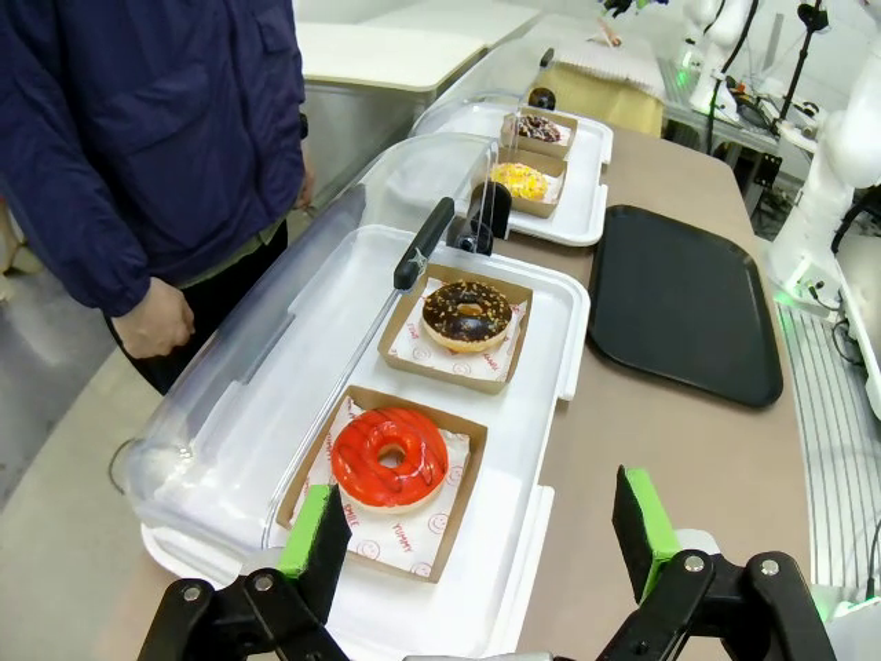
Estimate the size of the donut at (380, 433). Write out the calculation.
True span ≈ 9.3 cm
Opposite edges: (332, 460), (448, 460)
Span in the image = 448 − 332 = 116 px
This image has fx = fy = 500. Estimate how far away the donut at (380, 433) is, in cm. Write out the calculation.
Distance from the camera = focal length × true span ÷ span in the image = 500 × 9.3 ÷ 116 = 40.1 cm
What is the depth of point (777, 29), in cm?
203.9
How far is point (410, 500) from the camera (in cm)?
37.1
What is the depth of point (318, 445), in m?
0.401
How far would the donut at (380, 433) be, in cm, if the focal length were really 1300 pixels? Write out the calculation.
Distance from the camera = focal length × true span ÷ span in the image = 1300 × 9.3 ÷ 116 = 104.2 cm
